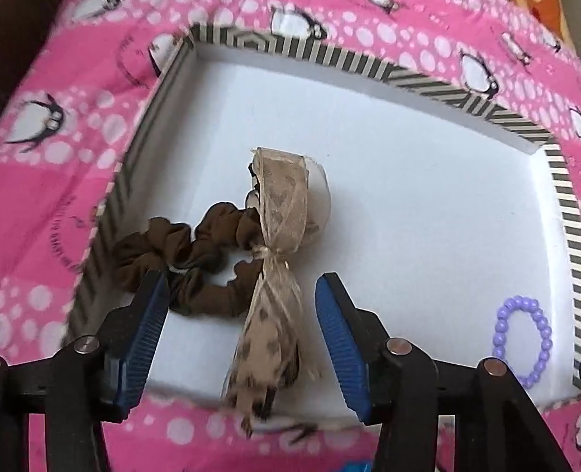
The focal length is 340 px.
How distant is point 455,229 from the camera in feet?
0.72

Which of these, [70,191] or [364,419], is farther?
[70,191]

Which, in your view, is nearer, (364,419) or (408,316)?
(364,419)

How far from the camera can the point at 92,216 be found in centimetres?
17.1

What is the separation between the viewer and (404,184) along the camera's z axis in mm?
224

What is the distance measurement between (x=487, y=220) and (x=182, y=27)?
28.1 cm

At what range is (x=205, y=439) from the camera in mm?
149

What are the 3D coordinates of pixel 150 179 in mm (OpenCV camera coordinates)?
(-79, -32, 183)

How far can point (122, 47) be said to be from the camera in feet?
0.69

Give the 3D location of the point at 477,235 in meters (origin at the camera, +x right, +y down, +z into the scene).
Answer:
(0.136, 0.003, 0.223)

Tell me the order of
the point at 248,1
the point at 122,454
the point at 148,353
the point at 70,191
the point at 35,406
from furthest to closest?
the point at 248,1 > the point at 70,191 > the point at 122,454 > the point at 148,353 > the point at 35,406

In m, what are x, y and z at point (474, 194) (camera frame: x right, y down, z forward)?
(0.142, -0.027, 0.235)

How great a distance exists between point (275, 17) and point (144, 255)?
0.774 feet

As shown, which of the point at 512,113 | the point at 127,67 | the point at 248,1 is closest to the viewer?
the point at 127,67

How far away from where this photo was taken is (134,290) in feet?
0.49

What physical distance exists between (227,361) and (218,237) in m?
0.06

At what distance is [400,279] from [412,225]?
3.8 cm

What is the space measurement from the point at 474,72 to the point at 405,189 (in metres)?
0.18

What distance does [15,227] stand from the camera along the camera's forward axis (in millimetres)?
155

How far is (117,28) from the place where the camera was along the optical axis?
21.3cm

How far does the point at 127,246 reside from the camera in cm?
15.4

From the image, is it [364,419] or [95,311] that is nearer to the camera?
[364,419]

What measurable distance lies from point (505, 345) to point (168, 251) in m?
0.22
